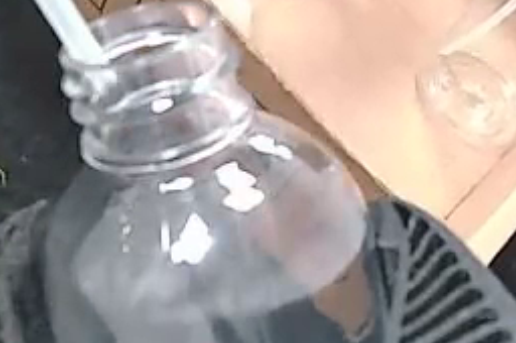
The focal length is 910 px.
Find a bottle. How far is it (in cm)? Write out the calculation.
Pixel: (212, 295)
Endpoints: (49, 307), (376, 302)
Apparent size = sqrt((376 - 49)**2 + (307 - 302)**2) = 327 px
Real size ~ 4.3 cm
Distance from the camera = focal length * real size / apparent size = 910 * 4.3 / 327 = 12.0 cm
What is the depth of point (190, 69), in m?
0.120
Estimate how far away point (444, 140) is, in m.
0.283
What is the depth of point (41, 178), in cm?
22.8
